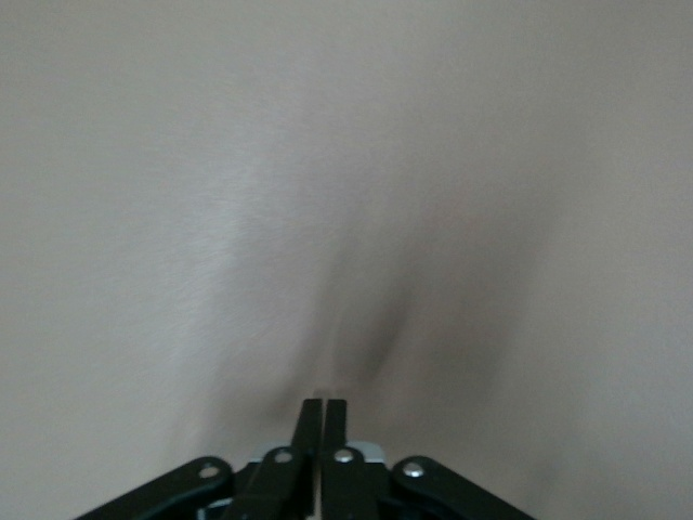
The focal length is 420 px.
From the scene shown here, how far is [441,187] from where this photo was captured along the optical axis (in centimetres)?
16.7

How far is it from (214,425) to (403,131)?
135 millimetres

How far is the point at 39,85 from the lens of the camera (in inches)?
6.14

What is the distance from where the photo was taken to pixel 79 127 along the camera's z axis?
157mm

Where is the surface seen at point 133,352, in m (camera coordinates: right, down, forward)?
(-0.082, 0.033, 0.158)

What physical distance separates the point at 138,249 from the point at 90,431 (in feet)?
0.231

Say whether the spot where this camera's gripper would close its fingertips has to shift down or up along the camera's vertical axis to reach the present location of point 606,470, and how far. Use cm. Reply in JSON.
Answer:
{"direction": "down", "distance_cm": 2.2}

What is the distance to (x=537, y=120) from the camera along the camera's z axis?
170 mm

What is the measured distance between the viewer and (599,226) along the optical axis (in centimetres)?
17.2

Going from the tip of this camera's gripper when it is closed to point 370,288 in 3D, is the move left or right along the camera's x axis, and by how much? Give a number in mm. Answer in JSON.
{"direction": "right", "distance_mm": 19}

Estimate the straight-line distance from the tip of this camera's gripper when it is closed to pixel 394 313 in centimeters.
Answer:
5.1

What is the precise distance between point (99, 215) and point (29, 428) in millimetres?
83

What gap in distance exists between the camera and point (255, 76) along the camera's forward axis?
162 millimetres

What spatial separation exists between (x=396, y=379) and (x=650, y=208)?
5.00 inches

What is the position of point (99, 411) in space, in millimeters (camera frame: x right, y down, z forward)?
(-94, 55, 156)

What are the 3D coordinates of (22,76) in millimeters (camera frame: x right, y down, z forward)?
(-122, -70, 156)

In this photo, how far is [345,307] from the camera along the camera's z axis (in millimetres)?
164

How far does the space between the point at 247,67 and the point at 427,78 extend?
7.1 cm

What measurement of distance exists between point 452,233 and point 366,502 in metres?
0.106

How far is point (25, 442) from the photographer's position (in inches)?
6.07

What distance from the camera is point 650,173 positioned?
0.173 metres

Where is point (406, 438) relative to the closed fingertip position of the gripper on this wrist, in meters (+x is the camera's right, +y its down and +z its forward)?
(0.033, 0.006, 0.001)
